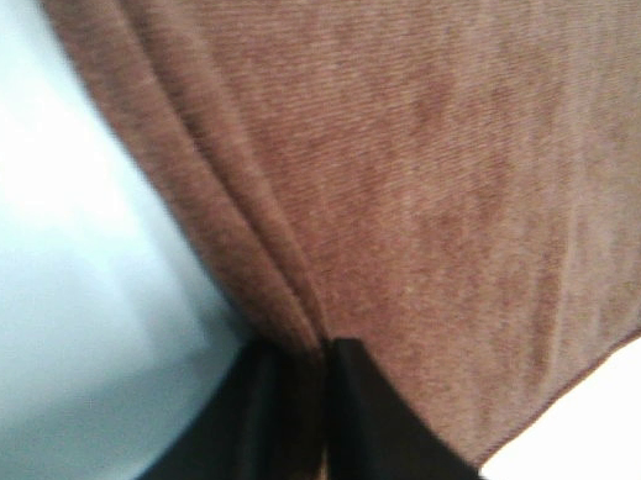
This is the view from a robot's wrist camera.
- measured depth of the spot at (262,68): 11.5 cm
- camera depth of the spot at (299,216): 12.6 cm
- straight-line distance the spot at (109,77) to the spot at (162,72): 0.9 cm
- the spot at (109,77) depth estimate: 9.5 cm
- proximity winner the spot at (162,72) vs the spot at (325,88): The spot at (162,72)
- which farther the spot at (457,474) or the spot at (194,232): The spot at (194,232)
